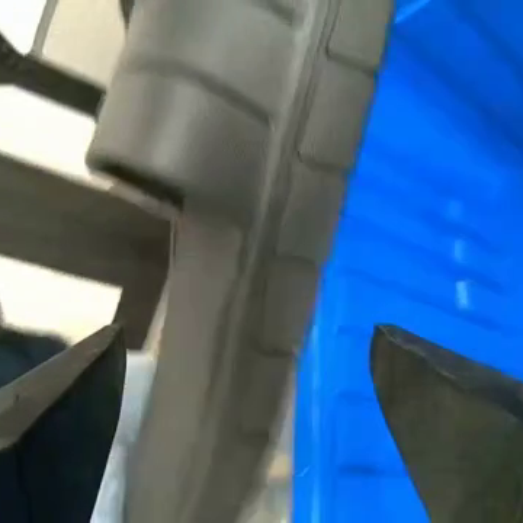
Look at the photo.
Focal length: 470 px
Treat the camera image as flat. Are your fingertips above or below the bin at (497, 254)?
below

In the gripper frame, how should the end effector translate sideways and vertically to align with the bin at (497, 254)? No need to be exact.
right by 19 cm, down by 6 cm

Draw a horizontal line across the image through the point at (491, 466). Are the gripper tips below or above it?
above

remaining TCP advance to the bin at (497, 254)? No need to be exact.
approx. 22 cm

